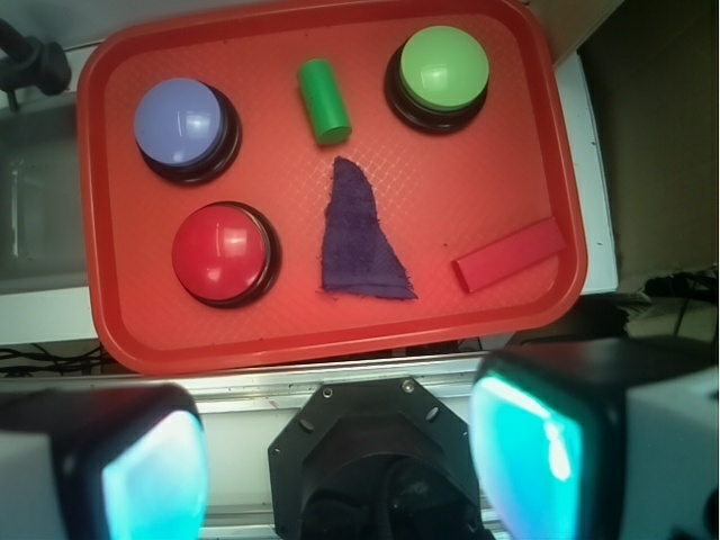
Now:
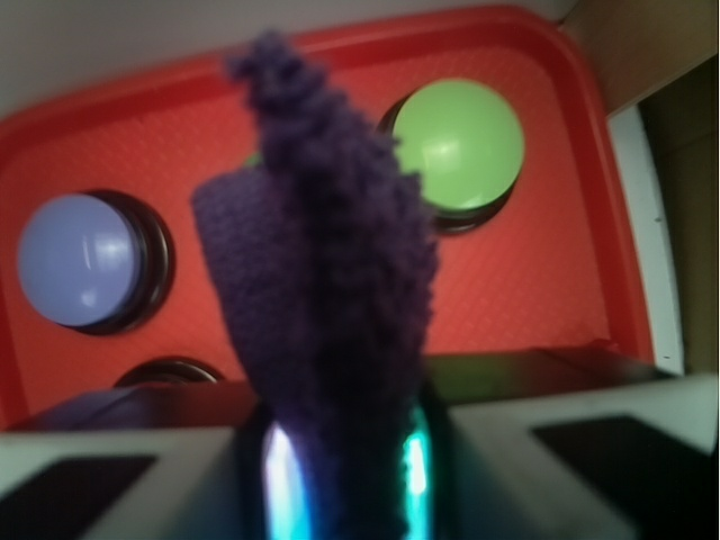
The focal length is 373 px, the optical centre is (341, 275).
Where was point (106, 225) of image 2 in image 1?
[203, 101]
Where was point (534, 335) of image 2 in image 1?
[494, 211]
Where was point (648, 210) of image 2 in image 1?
[586, 136]
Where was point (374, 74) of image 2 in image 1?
[391, 25]
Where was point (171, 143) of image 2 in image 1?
[245, 59]
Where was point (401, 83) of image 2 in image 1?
[410, 32]
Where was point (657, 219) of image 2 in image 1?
[593, 143]
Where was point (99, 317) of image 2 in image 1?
[189, 161]
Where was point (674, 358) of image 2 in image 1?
[606, 245]
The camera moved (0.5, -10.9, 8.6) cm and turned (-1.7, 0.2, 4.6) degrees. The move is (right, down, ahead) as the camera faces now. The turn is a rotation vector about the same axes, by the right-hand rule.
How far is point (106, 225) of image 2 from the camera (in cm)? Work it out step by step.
In image 1: (203, 101)
Lens distortion: too large to triangulate
Depth by eye ≈ 19.2 cm
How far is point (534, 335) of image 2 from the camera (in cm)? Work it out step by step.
In image 1: (494, 211)
Lens distortion: small
With the camera's turn undone = (494, 211) rotated by (1.7, -0.2, -4.6) degrees = (487, 188)
Parallax in y = 188 - 335 = -147 px
Pixels from centre = 188 - 275 = -87 px
Depth = (focal length · move down - pixels from centre · move ahead) / parallax = (373 · (-10.9) - (-87) · 8.6) / (-147) = (-4065.7 - (-748.2)) / (-147) = -3317.5 / (-147) = 22.6 cm
